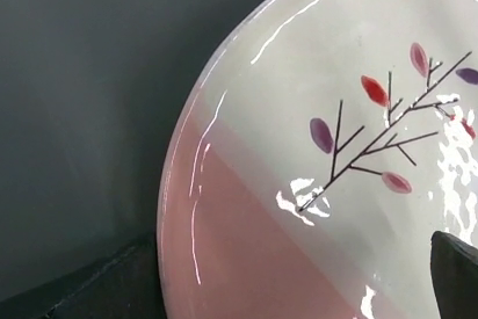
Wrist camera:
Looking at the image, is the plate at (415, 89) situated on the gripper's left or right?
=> Right
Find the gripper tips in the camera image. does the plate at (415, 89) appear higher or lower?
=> Higher
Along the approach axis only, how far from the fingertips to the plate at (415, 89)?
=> 58 mm
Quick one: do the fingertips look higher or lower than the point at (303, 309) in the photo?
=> Higher
